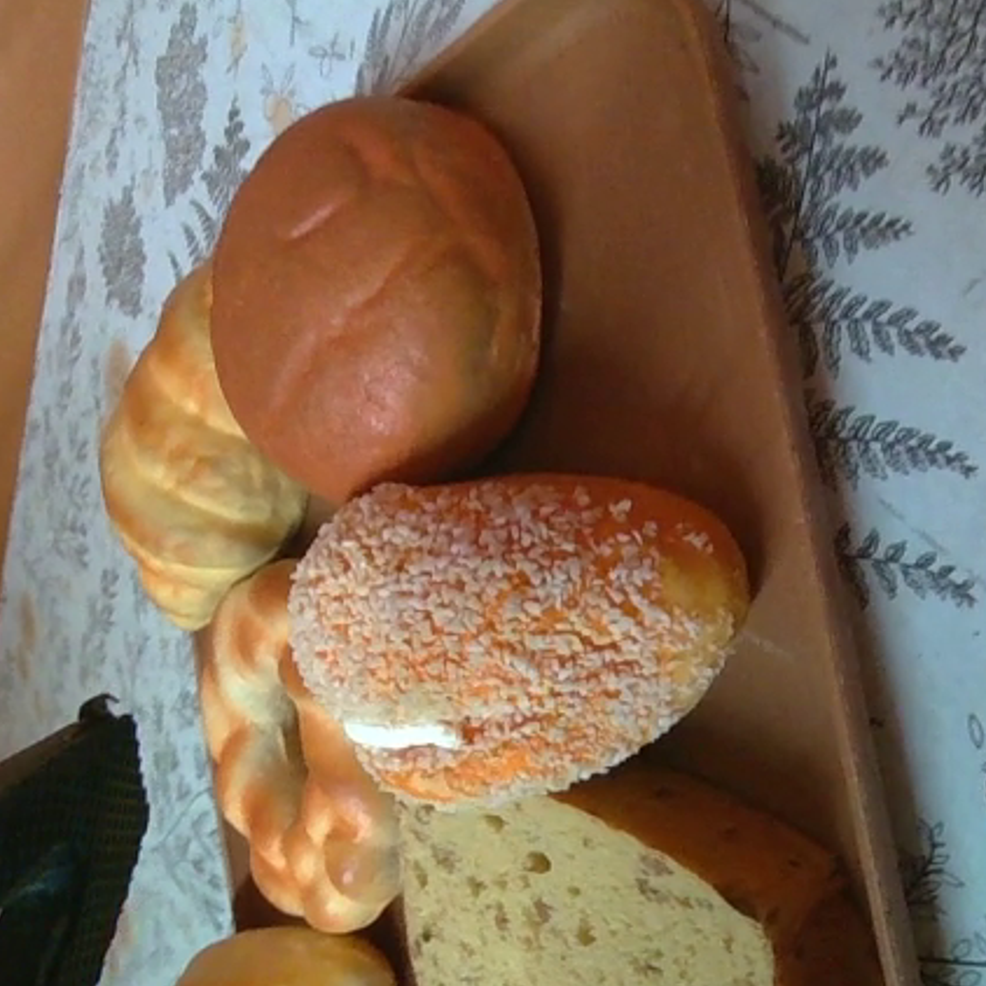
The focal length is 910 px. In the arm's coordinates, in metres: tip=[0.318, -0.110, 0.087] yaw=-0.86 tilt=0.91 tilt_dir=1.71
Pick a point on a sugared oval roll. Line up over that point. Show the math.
Sugared oval roll: pixel (503, 632)
Spot straight below the gripper: (906, 638)
Offset right in the image ≈ -0.044 m
Offset up in the image ≈ 0.002 m
Image right, in the arm's axes = (cos(yaw), sin(yaw)) = (cos(-0.86), sin(-0.86)) = (0.652, -0.758)
Image up, in the arm's axes = (-sin(yaw), cos(yaw)) = (0.758, 0.652)
Move = offset right × image right + offset up × image up = -0.044 × (0.652, -0.758) + 0.002 × (0.758, 0.652) = (-0.027, 0.035) m
Target = tip + move = (0.318, -0.110) + (-0.027, 0.035) = (0.291, -0.075) m
Length of the move = √((-0.027)² + 0.035²) = 0.044 m
Already lined up (within 0.02 m)? 0.044 ≥ 0.02, so no
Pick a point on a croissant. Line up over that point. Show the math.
Croissant: pixel (176, 480)
Spot straight below the gripper: (906, 638)
Offset right in the image ≈ -0.194 m
Offset up in the image ≈ 0.022 m
Image right, in the arm's axes = (cos(yaw), sin(yaw)) = (cos(-0.86), sin(-0.86)) = (0.652, -0.758)
Image up, in the arm's axes = (-sin(yaw), cos(yaw)) = (0.758, 0.652)
Move = offset right × image right + offset up × image up = -0.194 × (0.652, -0.758) + 0.022 × (0.758, 0.652) = (-0.110, 0.161) m
Target = tip + move = (0.318, -0.110) + (-0.110, 0.161) = (0.208, 0.051) m
Length of the move = √((-0.110)² + 0.161²) = 0.195 m
Already lined up (within 0.02 m)? 0.195 ≥ 0.02, so no
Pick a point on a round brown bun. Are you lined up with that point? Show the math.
Round brown bun: pixel (375, 293)
Spot straight below the gripper: (906, 638)
Offset right in the image ≈ -0.081 m
Offset up in the image ≈ 0.061 m
Image right, in the arm's axes = (cos(yaw), sin(yaw)) = (cos(-0.86), sin(-0.86)) = (0.652, -0.758)
Image up, in the arm's axes = (-sin(yaw), cos(yaw)) = (0.758, 0.652)
Move = offset right × image right + offset up × image up = -0.081 × (0.652, -0.758) + 0.061 × (0.758, 0.652) = (-0.007, 0.101) m
Target = tip + move = (0.318, -0.110) + (-0.007, 0.101) = (0.311, -0.009) m
Length of the move = √((-0.007)² + 0.101²) = 0.101 m
Lined up (within 0.02 m)? 0.101 ≥ 0.02, so no
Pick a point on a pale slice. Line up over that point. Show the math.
Pale slice: pixel (573, 900)
Spot straight below the gripper: (906, 638)
Offset right in the image ≈ -0.053 m
Offset up in the image ≈ -0.054 m
Image right, in the arm's axes = (cos(yaw), sin(yaw)) = (cos(-0.86), sin(-0.86)) = (0.652, -0.758)
Image up, in the arm's axes = (-sin(yaw), cos(yaw)) = (0.758, 0.652)
Move = offset right × image right + offset up × image up = -0.053 × (0.652, -0.758) + (-0.054) × (0.758, 0.652) = (-0.075, 0.005) m
Target = tip + move = (0.318, -0.110) + (-0.075, 0.005) = (0.243, -0.105) m
Length of the move = √((-0.075)² + 0.005²) = 0.075 m
Already lined up (within 0.02 m)? 0.075 ≥ 0.02, so no
